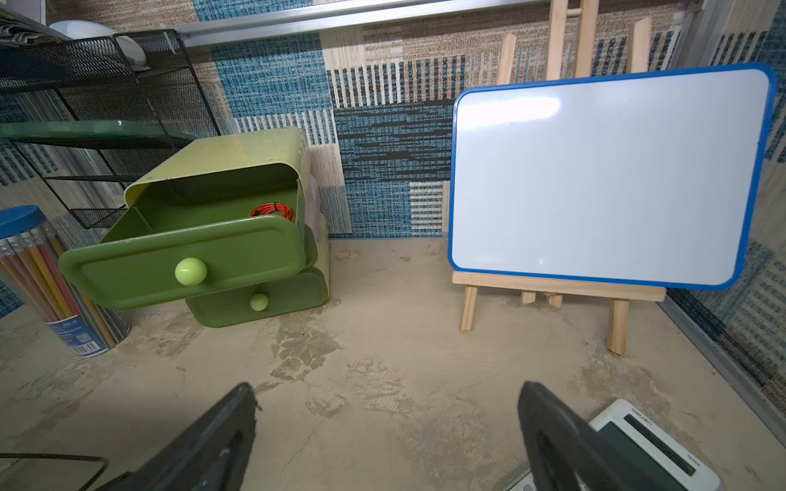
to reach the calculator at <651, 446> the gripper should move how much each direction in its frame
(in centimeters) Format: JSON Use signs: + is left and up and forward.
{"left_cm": -23.7, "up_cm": -17.8, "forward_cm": 8.6}
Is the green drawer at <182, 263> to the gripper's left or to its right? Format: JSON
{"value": "left"}
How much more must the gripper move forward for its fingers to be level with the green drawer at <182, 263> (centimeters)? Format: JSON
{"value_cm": 15.5}
